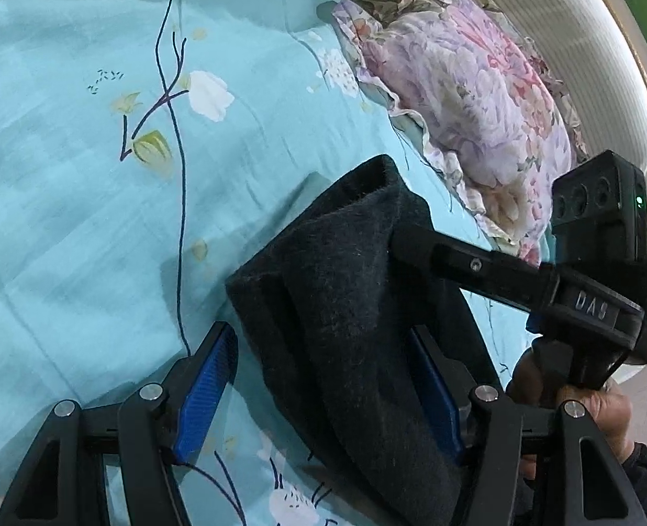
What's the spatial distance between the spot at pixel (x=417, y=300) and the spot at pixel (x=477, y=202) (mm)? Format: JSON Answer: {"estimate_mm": 250}
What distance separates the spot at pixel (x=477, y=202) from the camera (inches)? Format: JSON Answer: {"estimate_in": 13.2}
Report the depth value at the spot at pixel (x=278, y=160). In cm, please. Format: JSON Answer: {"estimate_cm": 14.8}
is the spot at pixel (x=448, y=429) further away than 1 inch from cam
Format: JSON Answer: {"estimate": true}
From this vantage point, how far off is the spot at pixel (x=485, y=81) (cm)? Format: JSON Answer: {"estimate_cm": 29.2}
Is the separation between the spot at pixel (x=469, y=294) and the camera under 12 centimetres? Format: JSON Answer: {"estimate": false}
